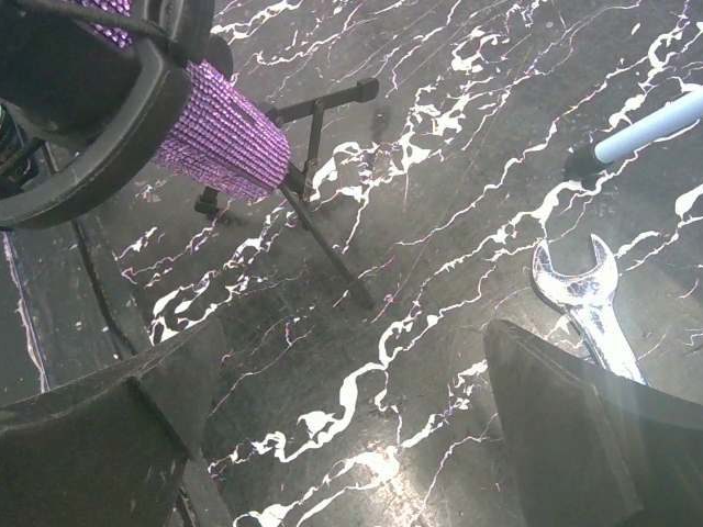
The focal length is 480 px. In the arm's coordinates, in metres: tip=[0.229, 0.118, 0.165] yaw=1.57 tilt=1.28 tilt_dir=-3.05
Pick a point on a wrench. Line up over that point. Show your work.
Wrench: at (579, 293)
Where the gripper would land: (426, 393)
Offset right in the image ~ 0.093 m
Offset up in the image ~ 0.051 m
Image right, in the arm's axes = (cos(yaw), sin(yaw)) = (cos(1.57), sin(1.57)) = (0.001, 1.000)
Image up, in the arm's axes = (-sin(yaw), cos(yaw)) = (-1.000, 0.001)
Move = offset right * image right + offset up * image up = 0.093 * (0.001, 1.000) + 0.051 * (-1.000, 0.001) = (-0.051, 0.093) m
New position = tip + move = (0.229, 0.118) + (-0.051, 0.093) = (0.178, 0.211) m
Length of the move = sqrt((-0.051)**2 + 0.093**2) = 0.106 m
Lined up to begin with (within 0.02 m)? 0.106 >= 0.02, so no
